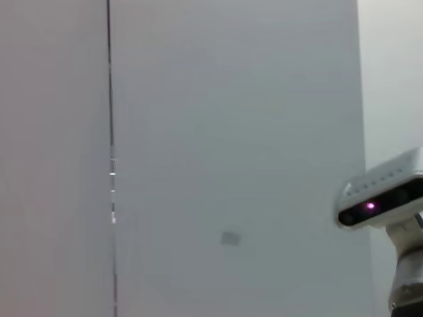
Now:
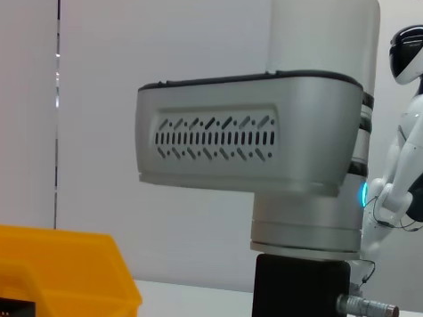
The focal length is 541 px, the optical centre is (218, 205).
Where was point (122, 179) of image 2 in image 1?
[179, 308]
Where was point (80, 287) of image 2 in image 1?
out of view
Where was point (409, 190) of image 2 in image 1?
out of view
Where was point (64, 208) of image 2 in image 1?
out of view
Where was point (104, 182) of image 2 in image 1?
[161, 312]
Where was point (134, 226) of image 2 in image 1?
out of view
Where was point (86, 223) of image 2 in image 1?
out of view
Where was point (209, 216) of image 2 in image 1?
out of view
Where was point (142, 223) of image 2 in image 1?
out of view
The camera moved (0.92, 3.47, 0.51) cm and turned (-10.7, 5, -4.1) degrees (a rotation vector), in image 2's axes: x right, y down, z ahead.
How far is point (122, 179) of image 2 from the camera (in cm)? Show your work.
Match in image 1: (179, 308)
Lens distortion: small
With the camera's turn undone = (179, 308) rotated by (10.7, -5, 4.1) degrees = (128, 202)
Disparity in y = 202 - 179 = 23 px
Pixels from centre = 202 - 205 = -3 px
Depth = (focal length * move down - pixels from centre * move ahead) / disparity = (541 * 3.47 - (-3) * 0.51) / 23 = (1877.27 - (-1.53)) / 23 = 1878.8 / 23 = 81.7 cm
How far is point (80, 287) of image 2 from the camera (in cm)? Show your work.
Match in image 1: out of view, so can't triangulate
Depth ~ 51.5 cm
